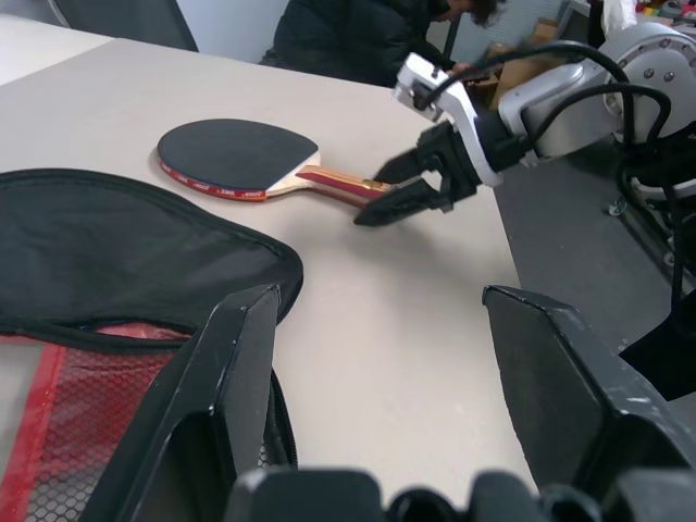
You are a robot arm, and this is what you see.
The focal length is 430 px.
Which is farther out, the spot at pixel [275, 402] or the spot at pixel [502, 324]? The spot at pixel [275, 402], I'd say.
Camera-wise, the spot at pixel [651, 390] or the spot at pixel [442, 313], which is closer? The spot at pixel [651, 390] is nearer.
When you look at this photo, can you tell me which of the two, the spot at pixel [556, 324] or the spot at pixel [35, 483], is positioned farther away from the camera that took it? The spot at pixel [35, 483], it's more distant.
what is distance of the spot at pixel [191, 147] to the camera About 0.437 m.
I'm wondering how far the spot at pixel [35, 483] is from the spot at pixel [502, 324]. Roughly 0.208 m.
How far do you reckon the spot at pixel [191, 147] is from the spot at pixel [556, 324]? About 0.432 m.
